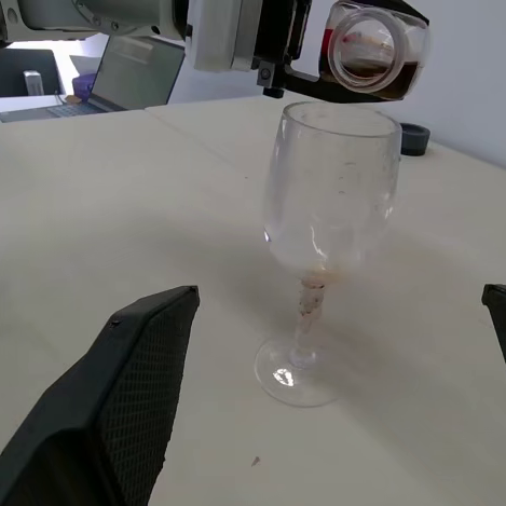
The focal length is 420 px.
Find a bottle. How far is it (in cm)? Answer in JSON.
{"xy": [374, 45], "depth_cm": 20.6}
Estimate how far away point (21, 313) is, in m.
0.308
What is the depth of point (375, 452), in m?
0.249
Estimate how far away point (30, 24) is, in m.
0.257
